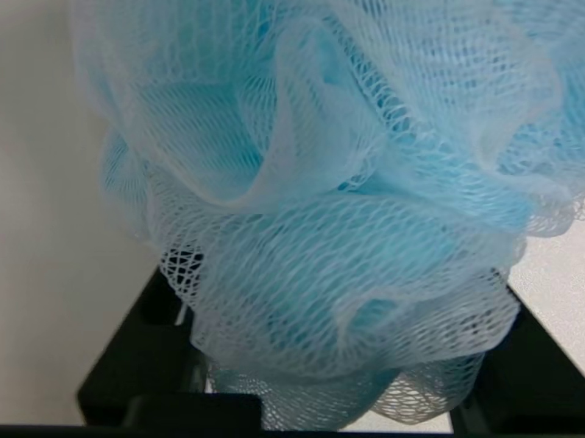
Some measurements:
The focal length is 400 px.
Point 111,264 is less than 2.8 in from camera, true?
no
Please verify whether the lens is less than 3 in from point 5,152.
no
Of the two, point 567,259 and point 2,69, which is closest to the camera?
point 2,69
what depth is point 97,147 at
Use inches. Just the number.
5.9
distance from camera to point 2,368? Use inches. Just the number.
6.0
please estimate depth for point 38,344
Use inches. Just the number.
6.1
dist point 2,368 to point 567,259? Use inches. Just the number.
9.4
